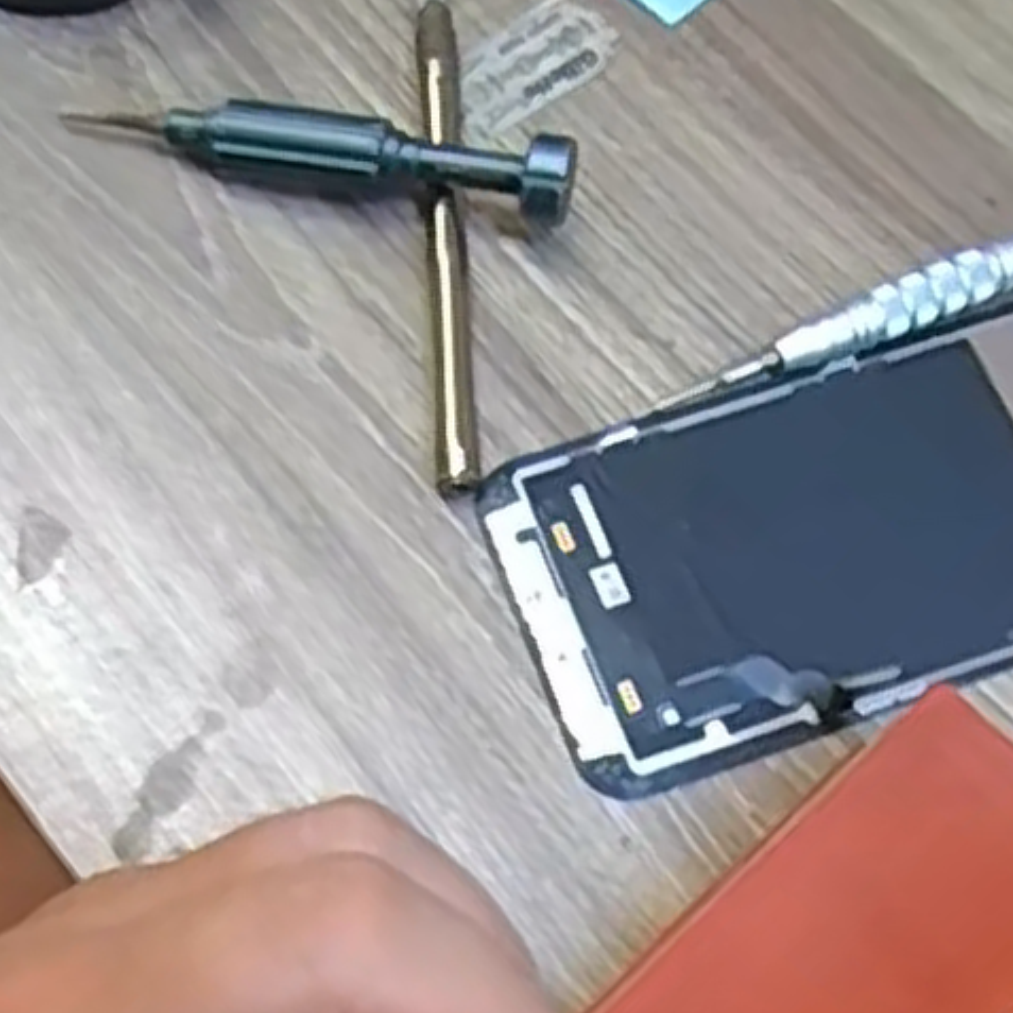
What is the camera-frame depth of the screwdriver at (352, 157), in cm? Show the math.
Edge pixels: (67, 115), (575, 187)
Physical span across the view: about 10.4 cm
Span in pixels = sqrt((575 - 67)^2 + (187 - 115)^2) = 513 px
Focal length: about 1540 px
Depth = focal length * physical span / span in pixels = 1540 * 10.4 / 513 = 31.2 cm
